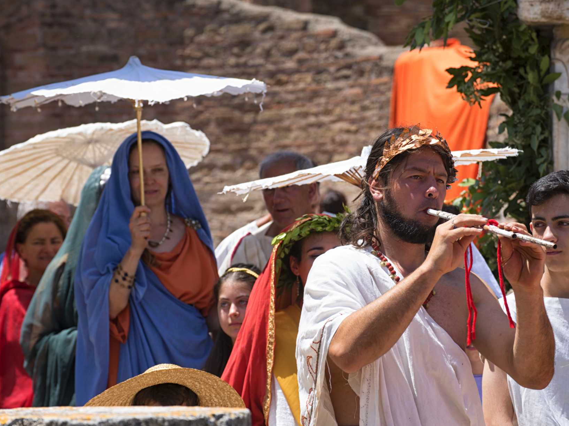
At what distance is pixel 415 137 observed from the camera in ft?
17.0

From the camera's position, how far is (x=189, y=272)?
332 inches

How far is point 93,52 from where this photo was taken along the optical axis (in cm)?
2085

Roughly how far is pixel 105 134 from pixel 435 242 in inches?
249

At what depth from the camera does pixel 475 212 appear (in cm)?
926

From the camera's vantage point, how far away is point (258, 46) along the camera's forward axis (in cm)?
2006

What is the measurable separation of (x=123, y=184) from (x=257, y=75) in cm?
1178

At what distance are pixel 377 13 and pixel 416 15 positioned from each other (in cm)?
60

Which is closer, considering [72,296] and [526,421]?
[526,421]

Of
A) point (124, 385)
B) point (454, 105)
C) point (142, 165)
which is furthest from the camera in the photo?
point (454, 105)

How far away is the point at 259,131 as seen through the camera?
20.3m

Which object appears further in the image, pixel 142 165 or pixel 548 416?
pixel 142 165

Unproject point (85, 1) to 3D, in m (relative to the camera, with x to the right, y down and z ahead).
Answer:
(-2.43, -2.57, 20.96)

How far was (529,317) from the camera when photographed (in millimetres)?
4767

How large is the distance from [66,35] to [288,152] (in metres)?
11.3

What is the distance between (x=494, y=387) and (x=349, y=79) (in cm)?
1338

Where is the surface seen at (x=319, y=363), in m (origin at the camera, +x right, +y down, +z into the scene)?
(0.10, 0.42, 4.82)

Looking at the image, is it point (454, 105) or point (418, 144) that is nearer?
point (418, 144)

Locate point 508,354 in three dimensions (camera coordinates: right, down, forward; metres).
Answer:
(0.64, 0.41, 4.93)

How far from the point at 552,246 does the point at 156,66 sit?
54.8 feet

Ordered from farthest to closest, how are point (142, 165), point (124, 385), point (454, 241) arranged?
1. point (142, 165)
2. point (124, 385)
3. point (454, 241)

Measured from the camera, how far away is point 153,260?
841 cm

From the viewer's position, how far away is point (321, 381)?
191 inches
